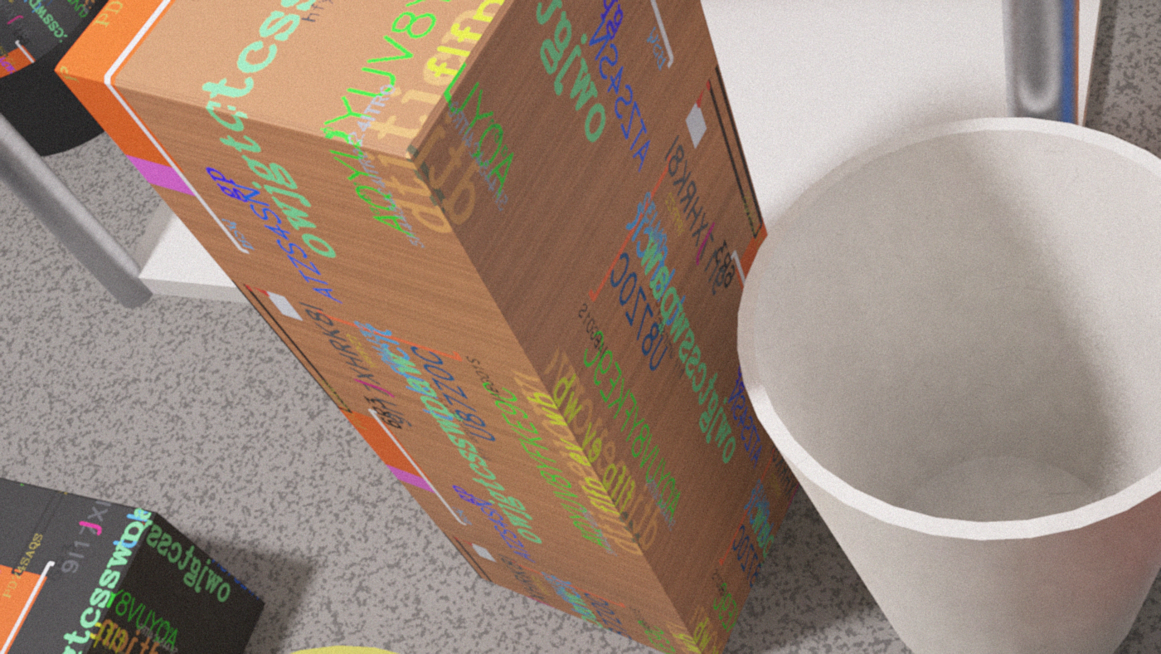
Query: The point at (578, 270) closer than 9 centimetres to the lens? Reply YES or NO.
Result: NO
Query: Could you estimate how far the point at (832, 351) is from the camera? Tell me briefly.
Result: The range from the camera to the point at (832, 351) is 29.4 centimetres.
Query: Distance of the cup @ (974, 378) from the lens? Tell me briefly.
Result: From the viewpoint of this photo, the cup @ (974, 378) is 32.4 centimetres away.
